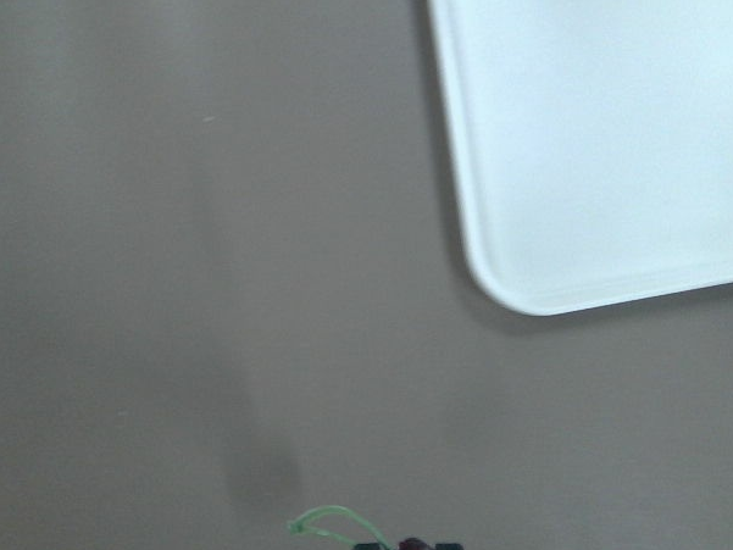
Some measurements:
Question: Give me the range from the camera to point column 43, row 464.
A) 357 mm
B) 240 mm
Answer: B)

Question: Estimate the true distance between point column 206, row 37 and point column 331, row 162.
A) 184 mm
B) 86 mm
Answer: B)

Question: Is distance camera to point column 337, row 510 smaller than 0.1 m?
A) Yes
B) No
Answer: B)

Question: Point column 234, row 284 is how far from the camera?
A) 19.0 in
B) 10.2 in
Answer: B)

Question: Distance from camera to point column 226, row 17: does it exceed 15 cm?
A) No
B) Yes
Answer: B)

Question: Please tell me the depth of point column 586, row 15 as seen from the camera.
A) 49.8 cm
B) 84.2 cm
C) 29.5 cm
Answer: C)

